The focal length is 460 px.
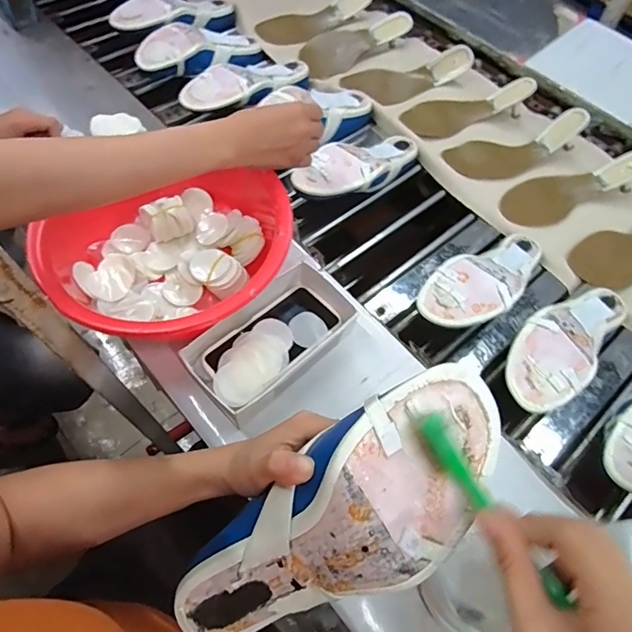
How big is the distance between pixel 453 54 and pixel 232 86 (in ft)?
1.467

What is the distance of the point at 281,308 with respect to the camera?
1.876ft

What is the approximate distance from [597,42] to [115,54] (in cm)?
99.1

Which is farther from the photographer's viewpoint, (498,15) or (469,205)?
(498,15)

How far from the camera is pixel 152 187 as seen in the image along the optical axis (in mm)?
465

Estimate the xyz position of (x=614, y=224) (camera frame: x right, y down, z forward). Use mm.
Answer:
(483, -148, 739)

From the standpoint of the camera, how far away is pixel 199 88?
0.761m

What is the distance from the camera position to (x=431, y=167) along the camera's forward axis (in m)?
0.792

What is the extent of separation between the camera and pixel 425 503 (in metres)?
0.266

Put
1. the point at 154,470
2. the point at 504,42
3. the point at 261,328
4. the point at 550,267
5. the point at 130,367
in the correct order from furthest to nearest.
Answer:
the point at 130,367, the point at 504,42, the point at 550,267, the point at 261,328, the point at 154,470

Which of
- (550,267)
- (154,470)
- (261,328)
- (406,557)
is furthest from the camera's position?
(550,267)

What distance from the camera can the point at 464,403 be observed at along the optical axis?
0.907 feet

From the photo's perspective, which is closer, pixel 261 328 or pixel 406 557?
pixel 406 557

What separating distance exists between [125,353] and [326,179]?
1.007 m

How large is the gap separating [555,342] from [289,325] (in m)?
0.317

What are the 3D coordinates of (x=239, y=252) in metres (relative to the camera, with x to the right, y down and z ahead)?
(-0.099, -0.083, 0.592)

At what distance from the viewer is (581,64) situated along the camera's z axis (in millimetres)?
908

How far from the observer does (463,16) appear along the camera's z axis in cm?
100.2

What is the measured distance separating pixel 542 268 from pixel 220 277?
1.591 ft

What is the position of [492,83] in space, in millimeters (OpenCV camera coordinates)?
(352, -466, 912)

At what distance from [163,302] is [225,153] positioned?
0.199m

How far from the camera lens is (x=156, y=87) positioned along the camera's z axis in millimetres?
875

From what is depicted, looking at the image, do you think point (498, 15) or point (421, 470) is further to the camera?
point (498, 15)
